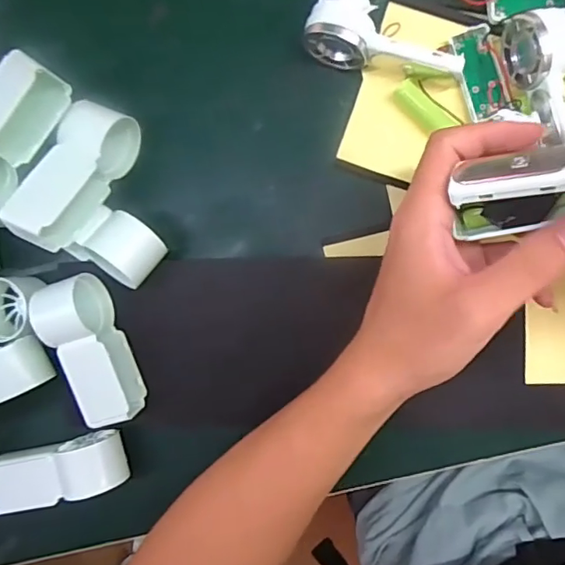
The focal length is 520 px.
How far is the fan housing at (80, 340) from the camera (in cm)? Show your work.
Opposite edges: (57, 281), (114, 424)
True size ≈ 9.8 cm
Size in pixels = √((114 − 57)² + (424 − 281)²) = 154 px
Distance from the camera = focal length × true size / size in pixels = 520 × 9.8 / 154 = 33.1 cm
